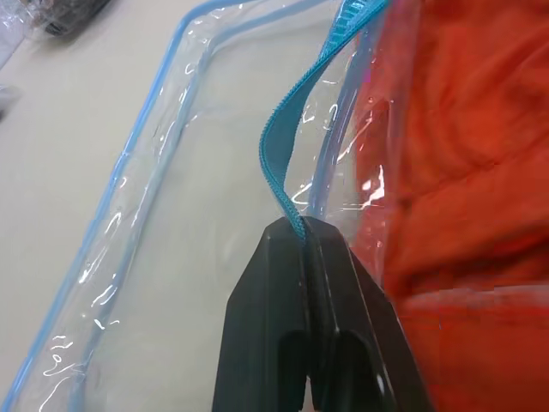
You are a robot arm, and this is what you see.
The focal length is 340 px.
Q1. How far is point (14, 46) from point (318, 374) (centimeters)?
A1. 53.2 centimeters.

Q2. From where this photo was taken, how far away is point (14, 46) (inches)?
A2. 16.2 inches.

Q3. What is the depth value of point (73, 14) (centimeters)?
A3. 37.8 centimeters.

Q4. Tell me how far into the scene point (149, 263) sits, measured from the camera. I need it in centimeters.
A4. 18.3 centimeters.

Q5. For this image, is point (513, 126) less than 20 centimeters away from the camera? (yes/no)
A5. Yes.

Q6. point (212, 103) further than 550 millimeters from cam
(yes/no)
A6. No.

